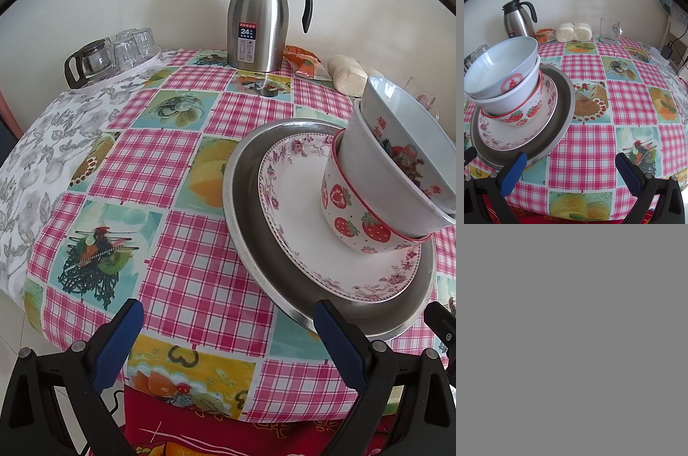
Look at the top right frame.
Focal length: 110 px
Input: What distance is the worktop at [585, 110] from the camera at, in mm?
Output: 222 mm
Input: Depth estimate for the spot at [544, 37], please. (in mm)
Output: 365 mm
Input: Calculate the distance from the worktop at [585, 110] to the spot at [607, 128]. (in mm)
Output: 59 mm
